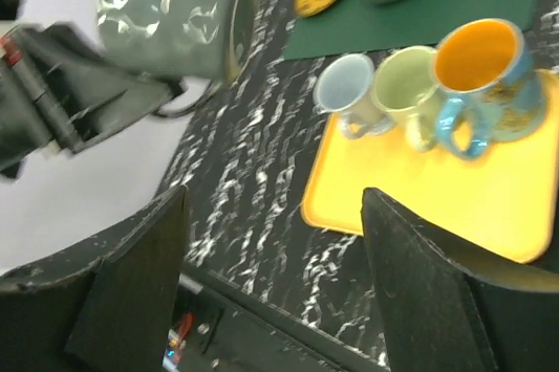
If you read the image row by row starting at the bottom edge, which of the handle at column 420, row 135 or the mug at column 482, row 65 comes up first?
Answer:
the handle
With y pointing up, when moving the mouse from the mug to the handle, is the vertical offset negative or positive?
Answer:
negative
